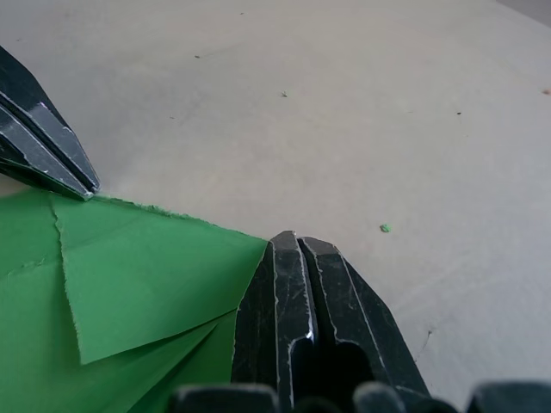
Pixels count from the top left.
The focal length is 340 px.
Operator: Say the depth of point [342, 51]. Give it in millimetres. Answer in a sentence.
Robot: From where the picture was taken, point [342, 51] is about 177 millimetres away.
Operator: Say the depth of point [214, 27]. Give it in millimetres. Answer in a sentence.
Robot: From where the picture was taken, point [214, 27] is about 184 millimetres away.
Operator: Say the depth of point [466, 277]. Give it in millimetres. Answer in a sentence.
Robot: From where the picture was taken, point [466, 277] is about 106 millimetres away.
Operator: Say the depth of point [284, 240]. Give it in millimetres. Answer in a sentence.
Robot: From where the picture was taken, point [284, 240] is about 90 millimetres away.
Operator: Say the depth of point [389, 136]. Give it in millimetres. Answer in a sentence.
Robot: From where the picture was taken, point [389, 136] is about 142 millimetres away.
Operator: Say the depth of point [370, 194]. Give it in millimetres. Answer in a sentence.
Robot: From where the picture was taken, point [370, 194] is about 123 millimetres away.
